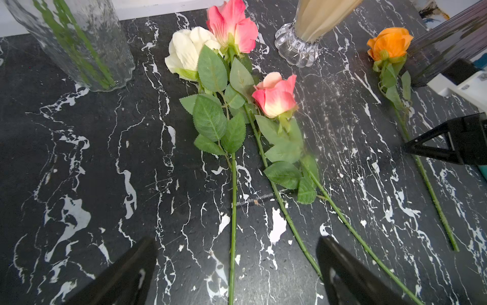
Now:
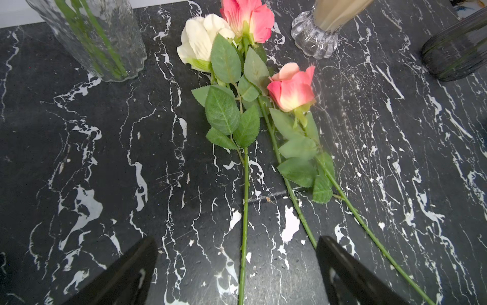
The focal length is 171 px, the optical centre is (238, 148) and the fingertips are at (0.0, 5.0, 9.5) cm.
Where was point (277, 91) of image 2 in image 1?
[261, 99]
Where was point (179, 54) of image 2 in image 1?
[167, 64]
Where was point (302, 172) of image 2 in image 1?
[287, 175]
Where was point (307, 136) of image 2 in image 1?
[291, 140]
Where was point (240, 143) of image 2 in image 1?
[228, 149]
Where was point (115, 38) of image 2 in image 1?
[102, 50]
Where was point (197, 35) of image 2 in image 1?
[184, 46]
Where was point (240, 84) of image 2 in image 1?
[226, 92]
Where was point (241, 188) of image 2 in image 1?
[229, 192]
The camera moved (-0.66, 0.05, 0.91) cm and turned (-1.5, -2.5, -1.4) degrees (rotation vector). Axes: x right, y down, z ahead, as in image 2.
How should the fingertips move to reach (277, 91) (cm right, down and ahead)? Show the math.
In image 1: (261, 99)
Lens distortion: small
With the camera's turn undone = (261, 99) rotated by (1.5, 2.5, 1.4) degrees = (270, 94)
Parallax in x = 270 - 277 = -7 px, too small to triangulate
Depth ≈ 21.8 cm
Right of the camera ≈ 5.0 cm
Down from the camera ≈ -6.8 cm
Offset = (right, down, depth) - fingertips = (5.0, -6.8, 21.8) - (0.0, 5.0, 9.5) = (5.0, -11.8, 12.3) cm
Between the fingers? no
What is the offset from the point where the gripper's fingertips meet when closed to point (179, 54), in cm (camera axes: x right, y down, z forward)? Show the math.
In image 1: (167, 64)
Lens distortion: small
With the camera's turn undone = (167, 64) rotated by (1.5, 2.5, 1.4) degrees = (177, 58)
Parallax in y = 58 - 54 = 4 px, too small to triangulate
Depth ≈ 23.6 cm
Right of the camera ≈ -8.1 cm
Down from the camera ≈ -12.2 cm
Offset = (right, down, depth) - fingertips = (-8.1, -12.2, 23.6) - (0.0, 5.0, 9.5) = (-8.1, -17.2, 14.1) cm
Between the fingers? no
